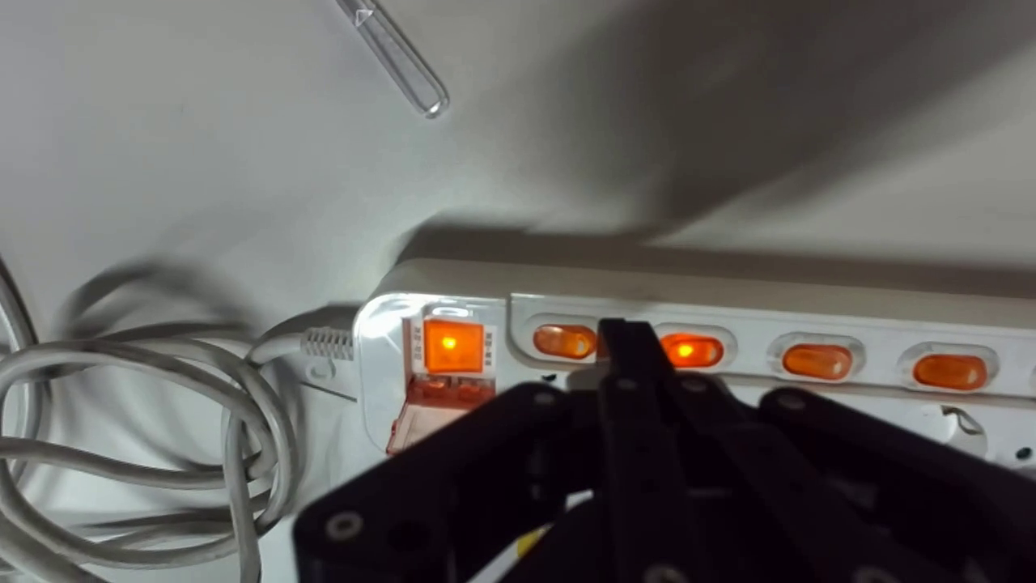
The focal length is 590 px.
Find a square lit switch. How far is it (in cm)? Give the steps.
Position in the image: (454, 347)
Endpoints: (424, 346), (484, 346)
Size in pixels = 484 - 424 = 60 px
Actual size ≈ 2.2 cm
Distance from the camera = focal length * actual size / size in pixels = 590 * 2.2 / 60 = 21.6 cm
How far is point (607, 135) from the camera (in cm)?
21.3
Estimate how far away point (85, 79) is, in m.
0.223
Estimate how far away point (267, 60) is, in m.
0.213
